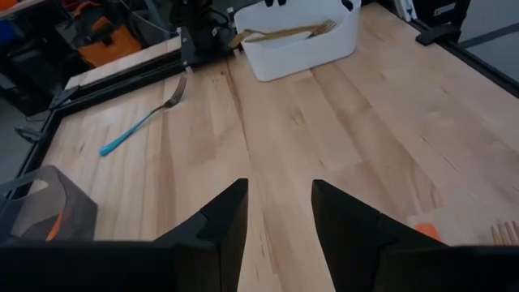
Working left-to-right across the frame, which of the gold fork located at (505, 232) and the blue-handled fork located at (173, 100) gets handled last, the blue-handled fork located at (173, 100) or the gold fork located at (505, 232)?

the gold fork

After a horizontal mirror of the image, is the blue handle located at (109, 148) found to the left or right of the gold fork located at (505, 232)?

right

